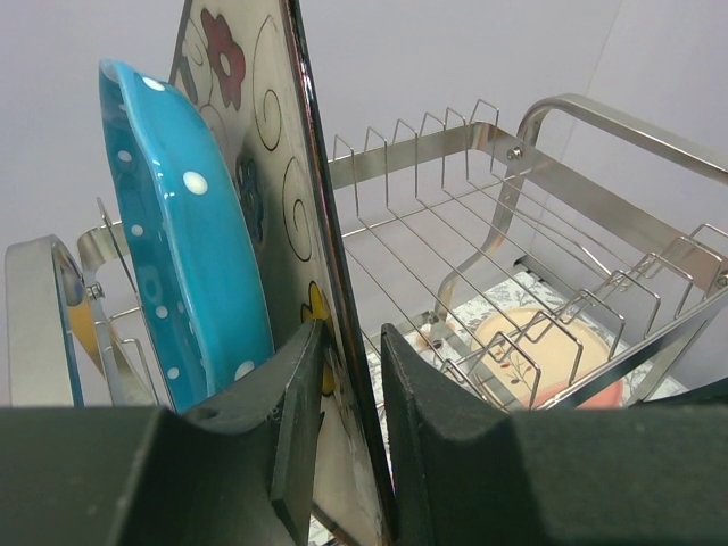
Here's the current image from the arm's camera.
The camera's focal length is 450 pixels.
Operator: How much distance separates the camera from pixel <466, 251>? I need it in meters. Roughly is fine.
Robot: Close to 0.72 meters.
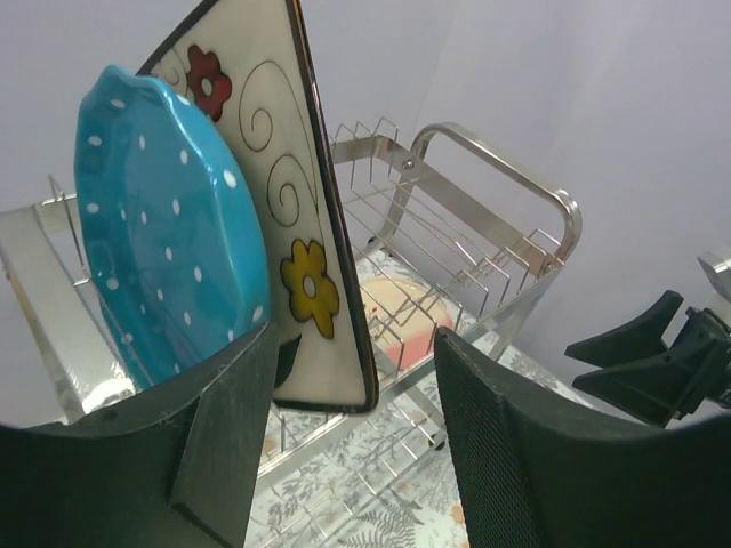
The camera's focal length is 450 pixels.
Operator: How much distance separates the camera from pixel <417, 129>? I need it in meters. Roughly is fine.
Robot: Close to 0.84 meters.
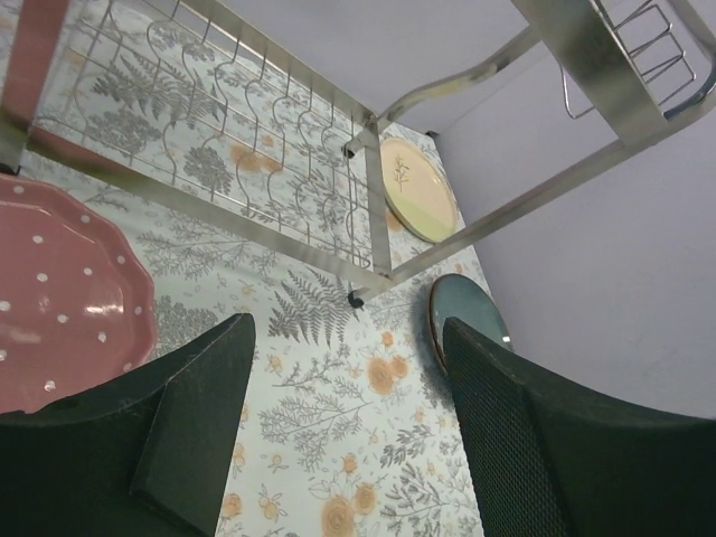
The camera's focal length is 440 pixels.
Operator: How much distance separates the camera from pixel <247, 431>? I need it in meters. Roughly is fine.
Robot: Close to 0.40 meters.
